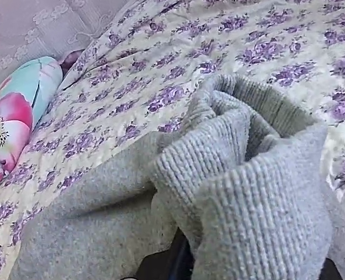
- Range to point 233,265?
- Approx. 7.0 cm
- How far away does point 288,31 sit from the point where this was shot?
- Approx. 44.4 cm
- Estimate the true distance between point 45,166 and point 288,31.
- Approx. 46.8 cm
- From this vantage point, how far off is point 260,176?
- Approx. 7.3 cm
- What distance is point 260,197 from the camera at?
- Approx. 7.1 cm
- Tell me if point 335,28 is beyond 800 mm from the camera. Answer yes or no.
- No
